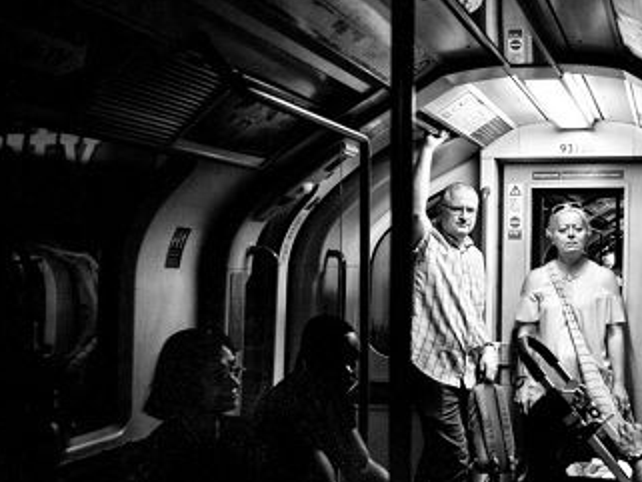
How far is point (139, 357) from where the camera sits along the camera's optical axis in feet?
9.86

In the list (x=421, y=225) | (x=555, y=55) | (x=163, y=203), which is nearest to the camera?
(x=163, y=203)

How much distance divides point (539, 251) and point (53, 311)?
4475 millimetres

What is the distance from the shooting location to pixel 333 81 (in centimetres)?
454

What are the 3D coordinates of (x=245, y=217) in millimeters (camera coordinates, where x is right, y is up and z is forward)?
(-337, 105, 4533)

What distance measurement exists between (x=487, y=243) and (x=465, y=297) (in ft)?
2.65

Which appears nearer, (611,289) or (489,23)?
(489,23)

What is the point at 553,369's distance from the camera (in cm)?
563

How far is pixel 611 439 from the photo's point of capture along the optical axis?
3.72 metres

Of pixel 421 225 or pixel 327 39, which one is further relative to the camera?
pixel 421 225

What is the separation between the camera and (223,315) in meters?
3.90

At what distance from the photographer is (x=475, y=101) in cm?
572

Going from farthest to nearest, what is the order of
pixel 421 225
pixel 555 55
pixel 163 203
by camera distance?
pixel 421 225 → pixel 555 55 → pixel 163 203

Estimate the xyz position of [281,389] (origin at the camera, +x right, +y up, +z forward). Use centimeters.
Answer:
(-14, -50, 336)

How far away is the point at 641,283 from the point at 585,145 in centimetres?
99

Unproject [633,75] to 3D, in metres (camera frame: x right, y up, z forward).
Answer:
(1.52, 0.81, 4.74)

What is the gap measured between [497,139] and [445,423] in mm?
2037

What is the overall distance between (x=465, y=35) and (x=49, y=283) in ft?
8.24

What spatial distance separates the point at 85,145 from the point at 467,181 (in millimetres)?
3988

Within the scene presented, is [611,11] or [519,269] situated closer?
[611,11]

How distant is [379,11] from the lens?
3890mm

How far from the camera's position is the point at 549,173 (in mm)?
6587

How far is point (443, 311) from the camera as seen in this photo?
5.72 meters
